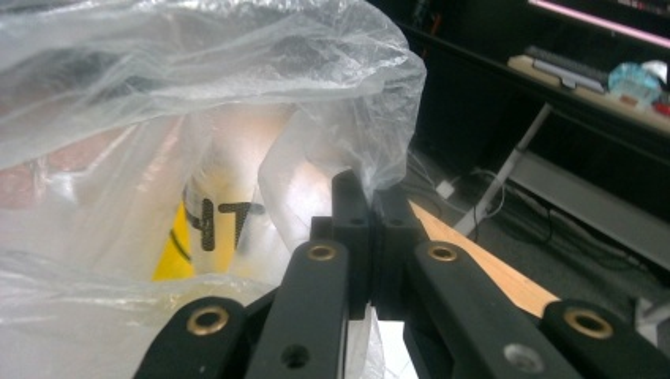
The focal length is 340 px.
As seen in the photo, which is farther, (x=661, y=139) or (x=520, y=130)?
(x=520, y=130)

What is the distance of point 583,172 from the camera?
52.50 inches

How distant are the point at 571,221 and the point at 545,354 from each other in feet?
6.952

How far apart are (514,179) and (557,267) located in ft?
1.426

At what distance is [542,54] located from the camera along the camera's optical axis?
1.130m

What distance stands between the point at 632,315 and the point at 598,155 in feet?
2.198

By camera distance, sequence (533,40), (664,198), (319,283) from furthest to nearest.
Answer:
(533,40), (664,198), (319,283)

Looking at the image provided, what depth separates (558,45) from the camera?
1298 mm

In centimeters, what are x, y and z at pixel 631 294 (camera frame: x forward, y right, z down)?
(145.3, 127.0, 44.5)

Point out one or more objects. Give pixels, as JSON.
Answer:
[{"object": "bag", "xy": [158, 95]}]

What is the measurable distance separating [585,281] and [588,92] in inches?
37.66

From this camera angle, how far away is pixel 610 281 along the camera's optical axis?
1493 millimetres

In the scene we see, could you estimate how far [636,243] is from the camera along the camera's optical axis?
1304 millimetres

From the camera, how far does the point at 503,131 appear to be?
1.477m

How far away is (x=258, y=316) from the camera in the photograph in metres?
0.064

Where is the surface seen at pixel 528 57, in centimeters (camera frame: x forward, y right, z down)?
(107.9, 61.8, -42.1)

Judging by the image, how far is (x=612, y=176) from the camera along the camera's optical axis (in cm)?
128.2

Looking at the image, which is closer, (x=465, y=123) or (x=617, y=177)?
(x=617, y=177)
